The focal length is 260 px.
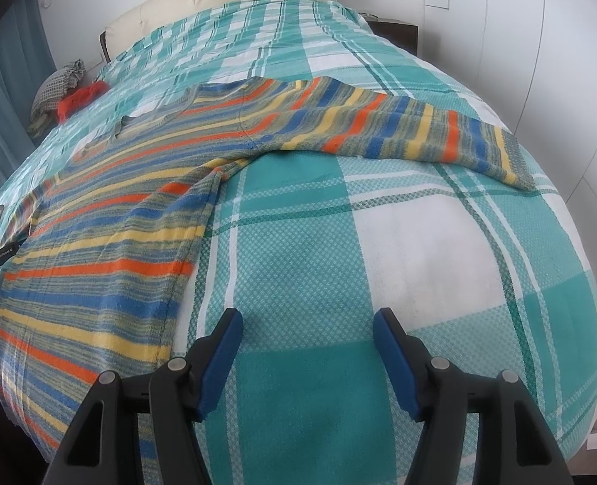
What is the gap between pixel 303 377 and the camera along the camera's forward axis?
10.5 centimetres

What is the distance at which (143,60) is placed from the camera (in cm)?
99.3

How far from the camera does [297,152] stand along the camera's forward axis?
7.72 inches

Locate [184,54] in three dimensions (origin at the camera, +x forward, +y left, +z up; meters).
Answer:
(0.854, 0.534, 0.867)

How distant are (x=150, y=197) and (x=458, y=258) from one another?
0.748ft

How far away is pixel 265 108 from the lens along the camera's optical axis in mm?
252

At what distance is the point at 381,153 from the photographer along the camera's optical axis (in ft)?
0.589

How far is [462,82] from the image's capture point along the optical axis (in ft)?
3.283

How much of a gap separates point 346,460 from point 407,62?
1.527 feet

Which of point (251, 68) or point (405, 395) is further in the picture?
point (251, 68)

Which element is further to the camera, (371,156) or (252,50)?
(252,50)

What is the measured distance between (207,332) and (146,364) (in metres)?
0.043

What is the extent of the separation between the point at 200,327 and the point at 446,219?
155mm

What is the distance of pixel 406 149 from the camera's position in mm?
175

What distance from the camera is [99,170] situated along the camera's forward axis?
260mm

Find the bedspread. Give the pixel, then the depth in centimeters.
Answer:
(386, 252), 13.4 centimeters

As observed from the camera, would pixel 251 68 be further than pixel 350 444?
Yes

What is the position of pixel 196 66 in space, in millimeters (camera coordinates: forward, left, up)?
(573, 304, 516)
